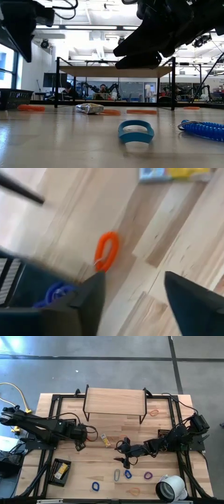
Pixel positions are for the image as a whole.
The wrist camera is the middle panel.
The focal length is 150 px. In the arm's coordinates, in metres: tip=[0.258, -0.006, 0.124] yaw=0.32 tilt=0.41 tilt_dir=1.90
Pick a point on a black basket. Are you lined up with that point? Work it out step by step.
Black basket: at (13, 285)
Going straight down, the gripper lands at: (128, 270)
Gap right in the image: about -0.182 m
Gap up in the image: about -0.024 m
Image right, in the arm's axes = (cos(yaw), sin(yaw)) = (cos(0.32), sin(0.32)) = (0.949, 0.315)
Image up, in the arm's axes = (-sin(yaw), cos(yaw)) = (-0.315, 0.949)
Move = gap right * image right + gap up * image up = -0.182 * (0.949, 0.315) + (-0.024) * (-0.315, 0.949) = (-0.165, -0.080) m
Target = tip + move = (0.258, -0.006) + (-0.165, -0.080) = (0.093, -0.086) m
Distance to move = sqrt((-0.165)^2 + (-0.080)^2) = 0.183 m
Lined up (within 0.02 m)? 0.183 >= 0.02, so no
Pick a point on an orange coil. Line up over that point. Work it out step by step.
Orange coil: at (107, 251)
Going straight down, the gripper lands at: (128, 270)
Gap right in the image: about -0.033 m
Gap up in the image: about 0.029 m
Image right, in the arm's axes = (cos(yaw), sin(yaw)) = (cos(0.32), sin(0.32)) = (0.949, 0.315)
Image up, in the arm's axes = (-sin(yaw), cos(yaw)) = (-0.315, 0.949)
Move = gap right * image right + gap up * image up = -0.033 * (0.949, 0.315) + 0.029 * (-0.315, 0.949) = (-0.040, 0.017) m
Target = tip + move = (0.258, -0.006) + (-0.040, 0.017) = (0.218, 0.011) m
Distance to move = sqrt((-0.040)^2 + 0.017^2) = 0.043 m
Lined up before moving (within 0.02 m)? 0.043 >= 0.02, so no
